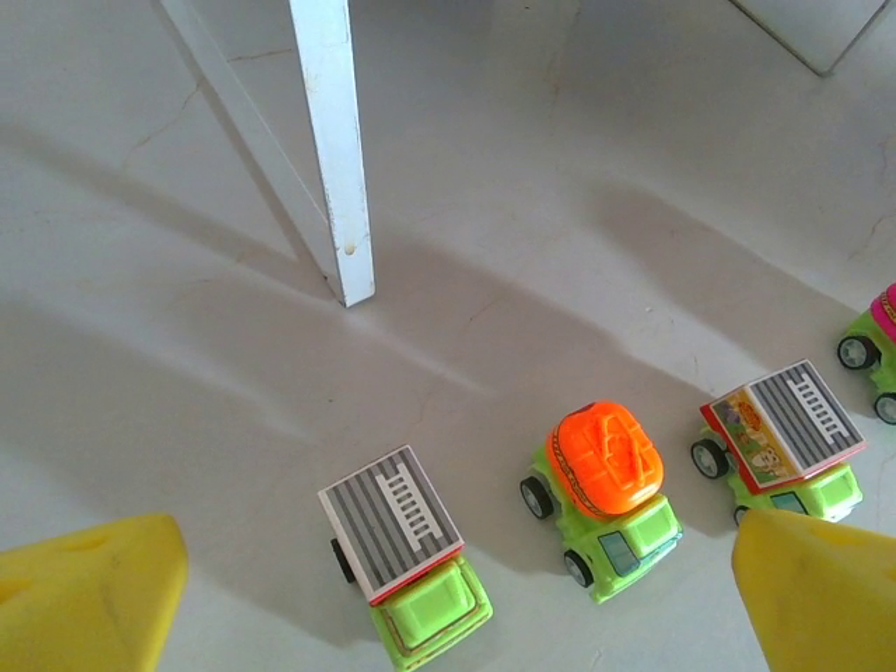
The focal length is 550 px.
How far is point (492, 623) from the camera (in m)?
0.157
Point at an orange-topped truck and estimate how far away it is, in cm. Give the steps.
Location: (598, 465)
Edge pixels: (558, 424), (649, 567)
Size in pixels = sqrt((649 - 558)^2 + (567 - 424)^2) = 169 px
Actual size: about 4.4 cm
Distance from the camera = focal length * actual size / size in pixels = 550 * 4.4 / 169 = 14.3 cm
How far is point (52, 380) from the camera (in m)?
0.175
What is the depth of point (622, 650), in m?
0.157
